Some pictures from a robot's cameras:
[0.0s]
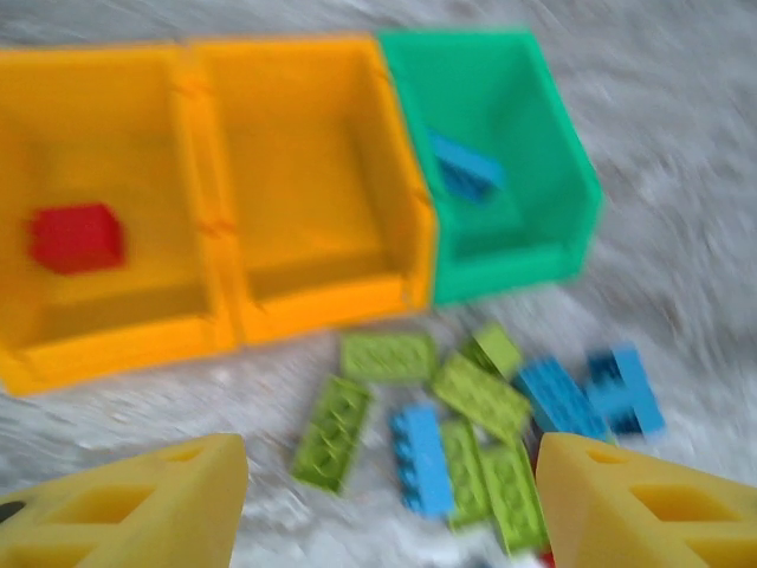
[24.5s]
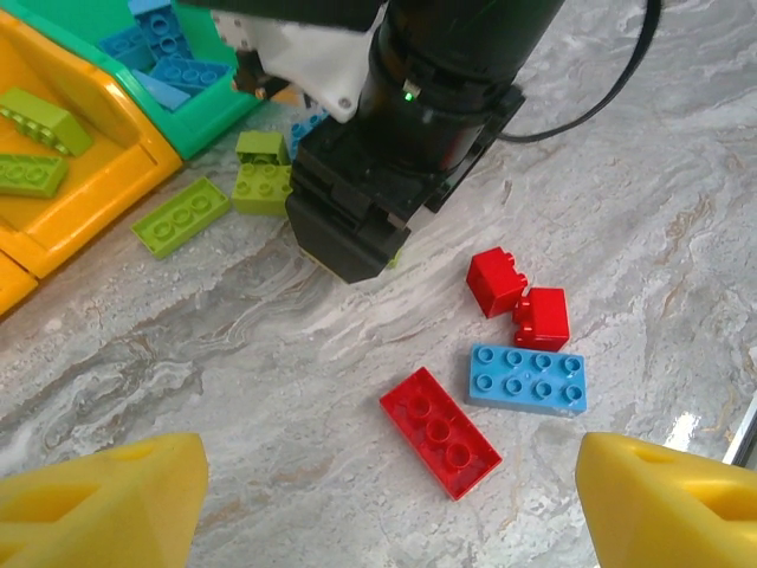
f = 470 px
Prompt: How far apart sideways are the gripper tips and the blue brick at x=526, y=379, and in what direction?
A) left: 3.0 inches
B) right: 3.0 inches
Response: B

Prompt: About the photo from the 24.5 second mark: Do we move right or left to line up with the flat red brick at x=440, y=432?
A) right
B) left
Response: A

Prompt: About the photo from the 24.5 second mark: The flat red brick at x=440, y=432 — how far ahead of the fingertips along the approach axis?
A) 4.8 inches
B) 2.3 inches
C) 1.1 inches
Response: A

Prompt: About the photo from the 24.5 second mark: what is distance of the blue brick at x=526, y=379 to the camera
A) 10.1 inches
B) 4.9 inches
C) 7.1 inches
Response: A

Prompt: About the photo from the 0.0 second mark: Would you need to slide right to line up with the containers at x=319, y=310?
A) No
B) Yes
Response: A

